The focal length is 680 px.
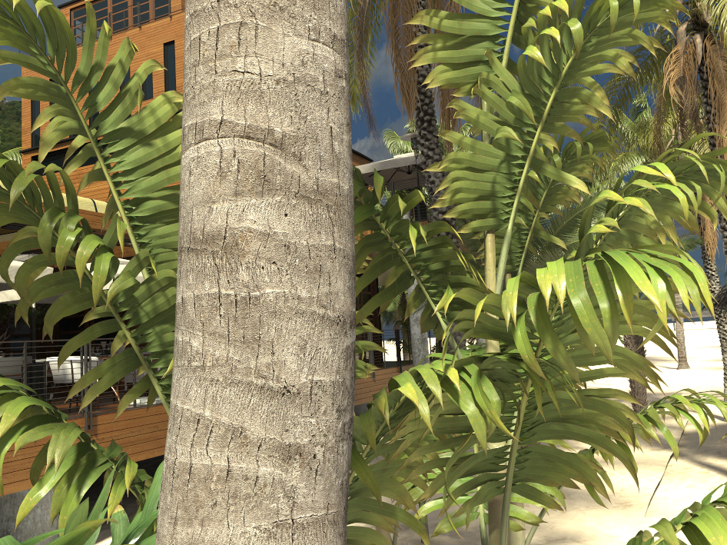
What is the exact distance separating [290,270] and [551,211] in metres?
4.90

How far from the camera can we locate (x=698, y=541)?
2.54 meters

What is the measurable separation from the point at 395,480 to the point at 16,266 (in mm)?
6493

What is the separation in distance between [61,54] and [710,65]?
998 centimetres

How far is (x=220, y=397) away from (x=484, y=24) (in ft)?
8.58

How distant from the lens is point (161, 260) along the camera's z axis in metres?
2.91

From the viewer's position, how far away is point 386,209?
9.94 feet

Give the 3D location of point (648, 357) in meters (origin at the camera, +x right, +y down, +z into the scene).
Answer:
(21.28, 6.35, 51.24)

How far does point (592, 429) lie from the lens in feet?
9.47

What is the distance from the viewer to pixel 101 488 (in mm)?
12747

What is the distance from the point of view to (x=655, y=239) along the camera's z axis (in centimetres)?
373

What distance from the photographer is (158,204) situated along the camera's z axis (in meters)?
2.88

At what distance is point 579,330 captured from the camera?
6.31ft

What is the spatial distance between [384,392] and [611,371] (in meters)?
0.97

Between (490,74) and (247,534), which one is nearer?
(247,534)

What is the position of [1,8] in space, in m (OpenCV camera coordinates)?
(-1.36, -0.99, 2.52)

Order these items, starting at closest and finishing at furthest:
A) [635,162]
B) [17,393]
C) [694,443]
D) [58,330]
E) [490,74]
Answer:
[17,393] < [490,74] < [694,443] < [58,330] < [635,162]

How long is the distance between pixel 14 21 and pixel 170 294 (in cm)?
120

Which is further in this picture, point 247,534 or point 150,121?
point 150,121

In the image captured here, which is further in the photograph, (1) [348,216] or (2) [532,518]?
(2) [532,518]

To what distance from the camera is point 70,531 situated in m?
1.67

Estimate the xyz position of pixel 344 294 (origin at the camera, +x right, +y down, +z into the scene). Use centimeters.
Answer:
(-4, 5, 146)

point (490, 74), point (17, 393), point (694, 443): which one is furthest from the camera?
point (694, 443)
